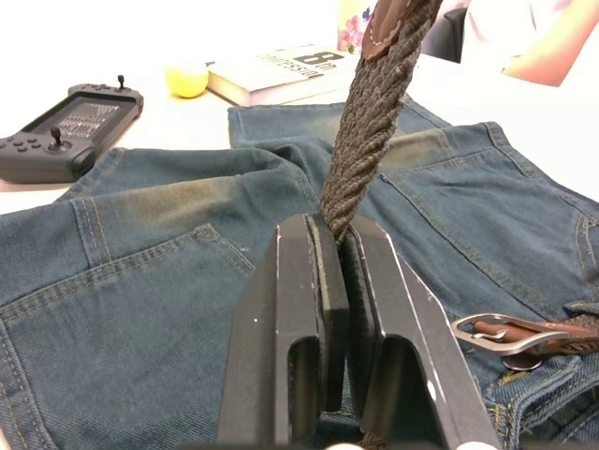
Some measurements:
Question: distance camera point x=123, y=169
Measure in inches. Return JSON.
Answer: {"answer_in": 14}

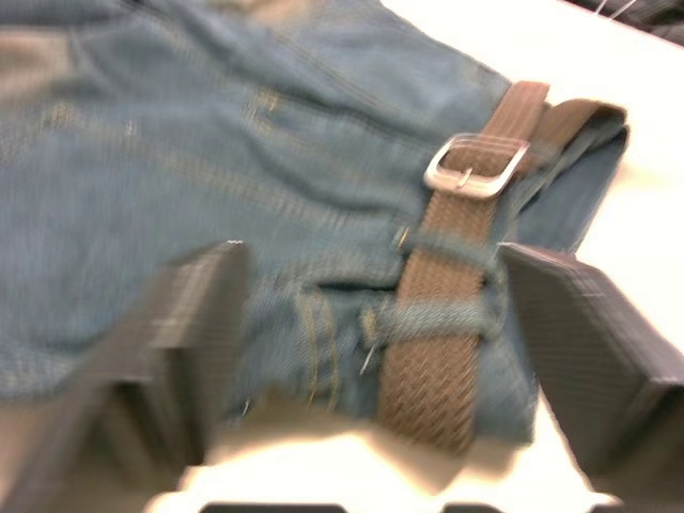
Question: distance camera point x=507, y=176
Measure in inches. Return JSON.
Answer: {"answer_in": 8}

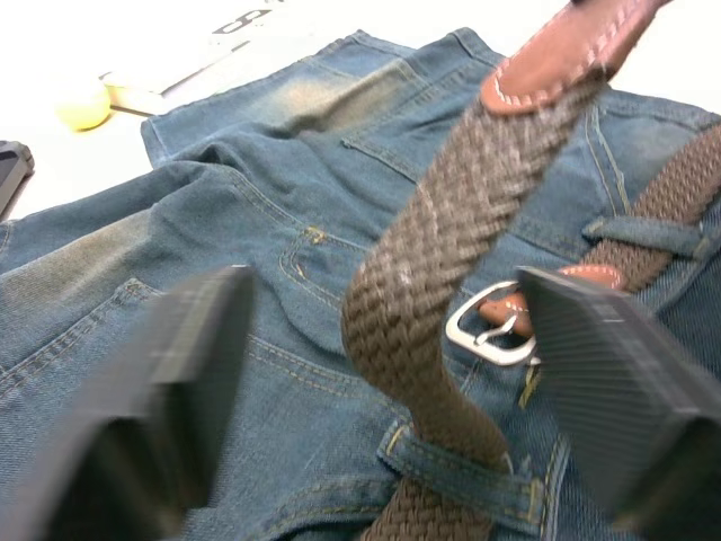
Question: distance camera point x=545, y=67
Measure in inches. Return JSON.
Answer: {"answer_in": 3}

